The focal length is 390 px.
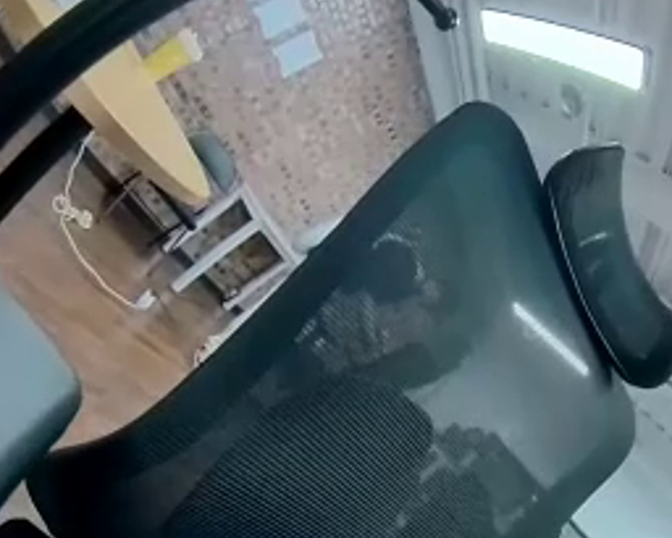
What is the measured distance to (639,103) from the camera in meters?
1.89

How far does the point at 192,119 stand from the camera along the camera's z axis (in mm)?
2730

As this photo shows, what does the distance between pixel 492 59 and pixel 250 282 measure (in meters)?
2.53

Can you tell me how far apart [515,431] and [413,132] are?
3.31 m

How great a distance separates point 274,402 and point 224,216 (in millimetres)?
2947

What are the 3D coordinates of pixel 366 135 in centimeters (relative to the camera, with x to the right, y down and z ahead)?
(19.1, -104.4, 323.9)

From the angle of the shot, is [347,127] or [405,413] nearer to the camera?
[405,413]

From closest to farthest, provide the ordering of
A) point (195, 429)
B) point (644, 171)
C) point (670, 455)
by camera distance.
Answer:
point (195, 429) → point (644, 171) → point (670, 455)

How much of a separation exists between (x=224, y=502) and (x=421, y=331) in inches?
7.88

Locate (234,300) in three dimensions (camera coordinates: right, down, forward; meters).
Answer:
(-0.795, 0.230, 3.368)

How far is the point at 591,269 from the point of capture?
40.7 centimetres

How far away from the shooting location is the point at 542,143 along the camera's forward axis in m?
2.65

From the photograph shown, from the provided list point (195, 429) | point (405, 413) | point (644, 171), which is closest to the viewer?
point (195, 429)

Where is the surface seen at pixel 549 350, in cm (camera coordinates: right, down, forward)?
(22.7, 8.4, 38.3)

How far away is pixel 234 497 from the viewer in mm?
275

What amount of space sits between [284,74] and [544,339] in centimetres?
284.3

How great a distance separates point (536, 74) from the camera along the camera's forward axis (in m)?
2.52

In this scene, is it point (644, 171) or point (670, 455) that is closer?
point (644, 171)

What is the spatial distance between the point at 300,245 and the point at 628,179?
8.317 feet

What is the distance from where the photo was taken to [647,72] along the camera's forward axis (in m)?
1.28

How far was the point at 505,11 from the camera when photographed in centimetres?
193.6

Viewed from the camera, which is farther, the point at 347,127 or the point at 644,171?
the point at 347,127

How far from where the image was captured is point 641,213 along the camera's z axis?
1.97 metres
